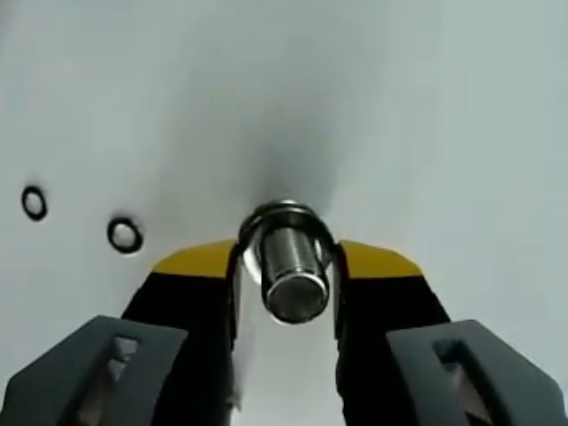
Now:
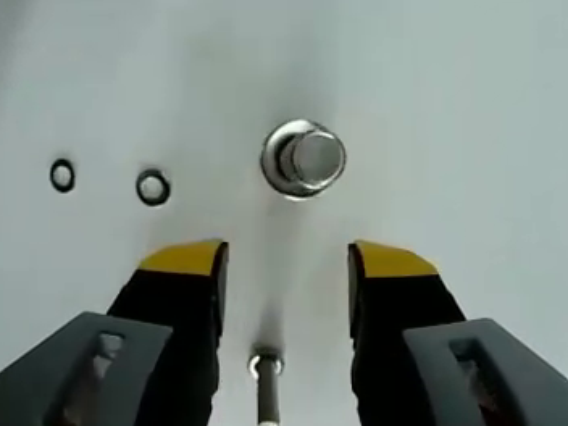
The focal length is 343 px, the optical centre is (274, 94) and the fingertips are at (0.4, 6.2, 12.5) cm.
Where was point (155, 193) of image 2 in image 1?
[127, 241]
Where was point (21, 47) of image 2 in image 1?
out of view
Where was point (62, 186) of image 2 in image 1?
[34, 214]
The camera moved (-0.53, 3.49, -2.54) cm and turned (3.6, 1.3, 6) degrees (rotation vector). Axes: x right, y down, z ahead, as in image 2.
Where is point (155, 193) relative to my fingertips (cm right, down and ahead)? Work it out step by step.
In image 1: (127, 241)
Lens distortion: too large to triangulate
Depth: about 16.1 cm
Right of the camera: about -6.0 cm
Down from the camera: about 5.0 cm
From the fingertips = (right, down, depth) - fingertips = (-6.0, 5.0, 16.1) - (0.4, 6.2, 12.5) = (-6.4, -1.2, 3.6) cm
Would closing now pinch that exact spot? no
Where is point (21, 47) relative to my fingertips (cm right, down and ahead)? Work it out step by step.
In image 1: out of view, so can't triangulate
Depth: about 17.4 cm
Right of the camera: about -16.1 cm
Down from the camera: about -3.0 cm
From the fingertips = (right, down, depth) - fingertips = (-16.1, -3.0, 17.4) - (0.4, 6.2, 12.5) = (-16.5, -9.2, 4.9) cm
Would closing now pinch that exact spot? no
